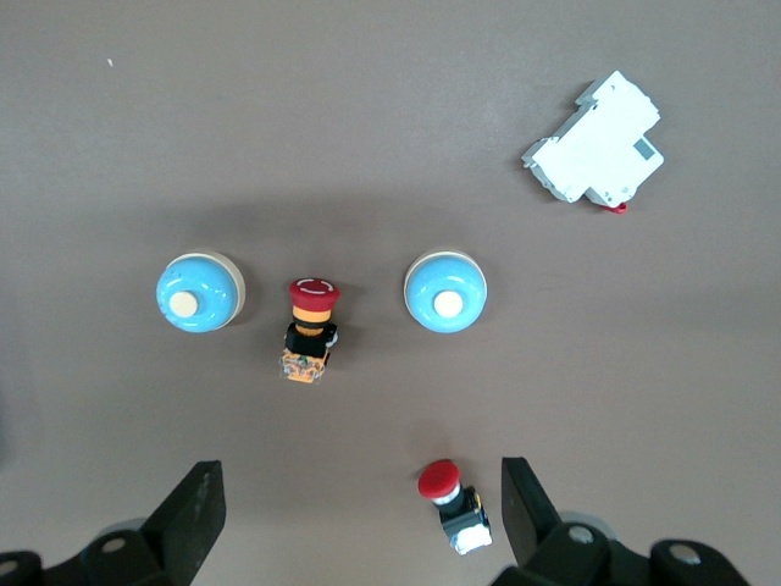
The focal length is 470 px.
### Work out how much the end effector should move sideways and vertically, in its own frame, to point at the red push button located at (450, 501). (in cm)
Right: 6.1 cm / down: 13.9 cm

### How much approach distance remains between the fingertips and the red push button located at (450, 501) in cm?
About 21.6 cm

